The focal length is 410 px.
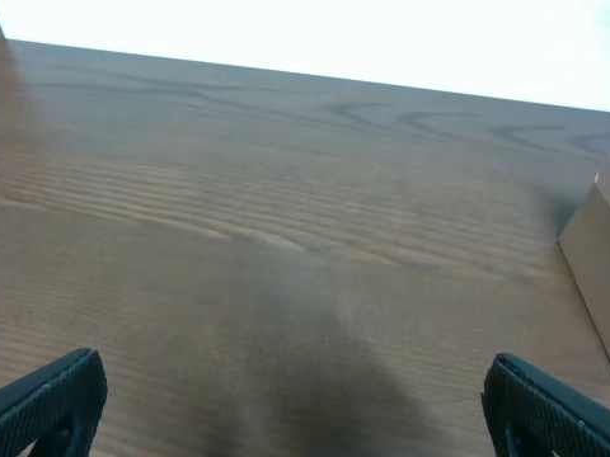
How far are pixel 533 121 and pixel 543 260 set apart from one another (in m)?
0.27

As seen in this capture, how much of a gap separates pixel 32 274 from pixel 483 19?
0.56 m

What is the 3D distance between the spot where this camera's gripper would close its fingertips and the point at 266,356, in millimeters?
170

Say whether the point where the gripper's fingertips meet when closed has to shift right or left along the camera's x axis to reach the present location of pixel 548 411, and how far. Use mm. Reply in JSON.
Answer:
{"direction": "right", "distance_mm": 47}

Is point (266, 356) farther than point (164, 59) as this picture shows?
No

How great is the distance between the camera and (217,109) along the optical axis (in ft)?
1.61

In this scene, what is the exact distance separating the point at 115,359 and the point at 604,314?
1.055 feet

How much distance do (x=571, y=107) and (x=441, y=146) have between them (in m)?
0.25

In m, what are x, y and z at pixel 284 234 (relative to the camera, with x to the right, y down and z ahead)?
(-0.017, 0.005, 0.339)

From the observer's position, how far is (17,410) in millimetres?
66

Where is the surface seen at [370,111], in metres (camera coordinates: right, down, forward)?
(0.081, -0.146, 0.514)

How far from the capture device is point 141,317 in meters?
0.27

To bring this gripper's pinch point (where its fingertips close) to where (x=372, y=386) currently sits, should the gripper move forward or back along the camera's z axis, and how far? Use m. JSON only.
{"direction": "forward", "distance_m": 0.153}

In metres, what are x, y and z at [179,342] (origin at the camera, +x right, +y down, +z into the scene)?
(-0.080, 0.072, 0.260)

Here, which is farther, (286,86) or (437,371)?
(286,86)

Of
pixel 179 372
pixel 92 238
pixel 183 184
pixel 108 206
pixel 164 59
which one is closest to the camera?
pixel 179 372

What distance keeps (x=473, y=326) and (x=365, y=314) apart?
75mm

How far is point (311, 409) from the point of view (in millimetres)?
235

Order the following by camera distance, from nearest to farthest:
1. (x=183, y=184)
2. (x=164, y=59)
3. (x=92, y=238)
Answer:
(x=92, y=238)
(x=183, y=184)
(x=164, y=59)

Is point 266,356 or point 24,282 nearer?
point 266,356

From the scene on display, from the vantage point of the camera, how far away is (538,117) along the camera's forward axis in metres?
0.54

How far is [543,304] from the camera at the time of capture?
0.30 meters

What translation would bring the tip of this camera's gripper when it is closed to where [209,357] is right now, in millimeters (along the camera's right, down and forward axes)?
(-56, 46, 158)

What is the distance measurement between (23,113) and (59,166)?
13.0cm

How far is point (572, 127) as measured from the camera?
1.718ft

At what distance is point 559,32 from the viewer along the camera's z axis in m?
0.51

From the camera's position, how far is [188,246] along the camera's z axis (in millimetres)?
321
